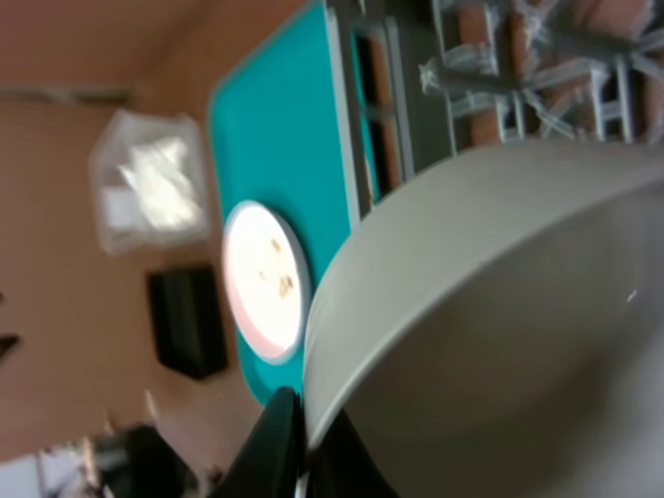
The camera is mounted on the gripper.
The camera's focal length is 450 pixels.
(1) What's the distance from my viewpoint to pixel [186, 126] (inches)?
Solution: 27.4 inches
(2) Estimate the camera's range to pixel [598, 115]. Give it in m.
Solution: 0.235 meters
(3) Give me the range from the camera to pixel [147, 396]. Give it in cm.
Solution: 107.9 centimeters
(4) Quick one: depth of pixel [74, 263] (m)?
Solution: 1.005 meters
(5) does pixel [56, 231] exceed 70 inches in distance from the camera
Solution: no
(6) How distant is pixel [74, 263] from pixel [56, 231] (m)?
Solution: 0.083 meters
